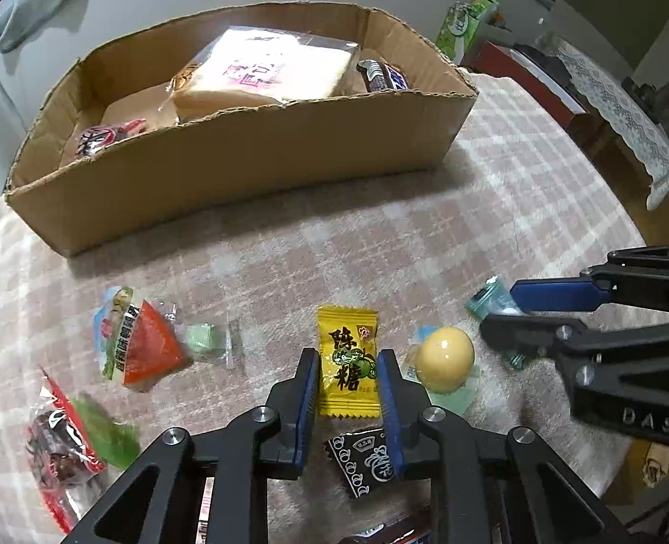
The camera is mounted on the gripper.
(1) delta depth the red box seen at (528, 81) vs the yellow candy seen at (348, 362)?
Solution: 391 mm
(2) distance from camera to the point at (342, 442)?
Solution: 104 mm
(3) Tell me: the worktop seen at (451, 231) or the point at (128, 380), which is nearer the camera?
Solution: the point at (128, 380)
